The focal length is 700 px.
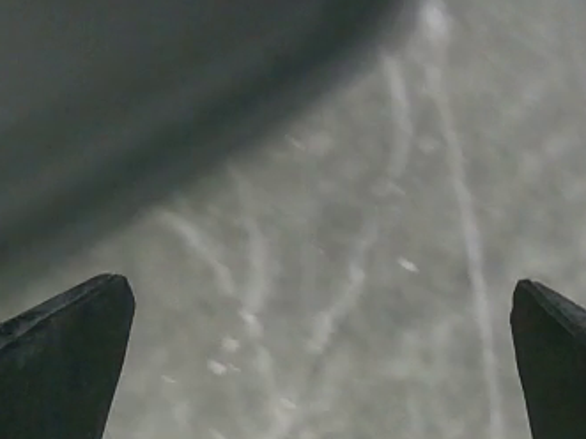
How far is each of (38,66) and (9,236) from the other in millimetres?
63

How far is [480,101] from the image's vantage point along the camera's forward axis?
1.019 ft

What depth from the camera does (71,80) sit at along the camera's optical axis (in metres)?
0.261

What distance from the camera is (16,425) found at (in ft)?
0.335

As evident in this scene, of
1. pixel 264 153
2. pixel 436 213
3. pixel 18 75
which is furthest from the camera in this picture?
pixel 436 213

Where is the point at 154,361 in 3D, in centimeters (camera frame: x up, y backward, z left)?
(-5.6, -28.1, 5.4)

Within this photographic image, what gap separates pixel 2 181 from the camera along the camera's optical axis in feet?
0.849

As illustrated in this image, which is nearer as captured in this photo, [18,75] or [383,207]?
[18,75]

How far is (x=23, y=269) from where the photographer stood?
26.4 cm

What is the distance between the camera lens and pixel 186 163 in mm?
277

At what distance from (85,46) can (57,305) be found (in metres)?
0.162

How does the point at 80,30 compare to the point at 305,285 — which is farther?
the point at 305,285

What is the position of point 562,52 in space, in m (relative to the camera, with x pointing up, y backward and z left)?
(0.080, -0.321, -0.129)

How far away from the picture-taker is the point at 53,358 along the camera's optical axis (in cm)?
11.4

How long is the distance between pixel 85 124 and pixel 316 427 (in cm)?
15.7

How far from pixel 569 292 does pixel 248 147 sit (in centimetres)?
17.4

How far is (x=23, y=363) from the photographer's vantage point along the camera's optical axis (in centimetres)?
10.4

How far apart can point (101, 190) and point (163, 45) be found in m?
0.060

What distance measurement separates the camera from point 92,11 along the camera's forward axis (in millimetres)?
261

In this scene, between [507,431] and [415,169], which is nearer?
[415,169]

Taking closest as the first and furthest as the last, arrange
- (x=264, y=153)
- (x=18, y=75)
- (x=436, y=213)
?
(x=18, y=75), (x=264, y=153), (x=436, y=213)

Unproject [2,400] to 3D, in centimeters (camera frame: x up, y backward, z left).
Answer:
(-2.5, -9.9, 4.0)

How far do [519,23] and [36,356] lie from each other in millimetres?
274
